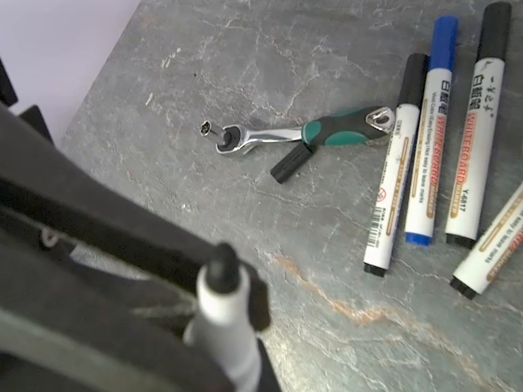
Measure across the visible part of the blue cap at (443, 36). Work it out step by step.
Physical size ≈ 3.3 cm
Edges: (441, 67), (446, 15)
Size in pixels = √((446 - 441)² + (67 - 15)²) = 52 px
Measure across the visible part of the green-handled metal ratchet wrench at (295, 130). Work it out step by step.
Physical size ≈ 14.6 cm
Edges: (212, 138), (393, 122)
Size in pixels = √((393 - 212)² + (138 - 122)²) = 182 px
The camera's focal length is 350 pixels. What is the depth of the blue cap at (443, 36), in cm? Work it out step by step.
Distance = focal length · physical size / size in pixels = 350 · 3.3 / 52 = 22.2 cm
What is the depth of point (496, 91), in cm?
19.7
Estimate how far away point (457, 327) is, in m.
0.190
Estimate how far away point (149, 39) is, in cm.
49.2
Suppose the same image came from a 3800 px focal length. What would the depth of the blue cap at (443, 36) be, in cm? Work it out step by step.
Distance = focal length · physical size / size in pixels = 3800 · 3.3 / 52 = 241.2 cm
